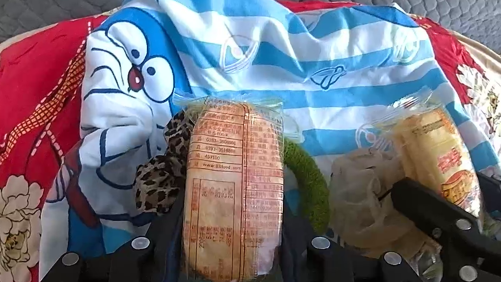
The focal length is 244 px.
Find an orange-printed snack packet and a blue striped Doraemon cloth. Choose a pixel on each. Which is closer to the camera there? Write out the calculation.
Orange-printed snack packet: at (232, 199), depth ≈ 9.1 cm
Blue striped Doraemon cloth: at (276, 68), depth ≈ 19.1 cm
Depths: 9.1 < 19.1
Closer to the camera: orange-printed snack packet
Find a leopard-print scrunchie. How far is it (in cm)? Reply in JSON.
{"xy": [162, 171], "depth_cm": 12.4}
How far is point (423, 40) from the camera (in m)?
0.161
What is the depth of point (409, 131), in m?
0.103
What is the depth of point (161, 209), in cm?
11.6
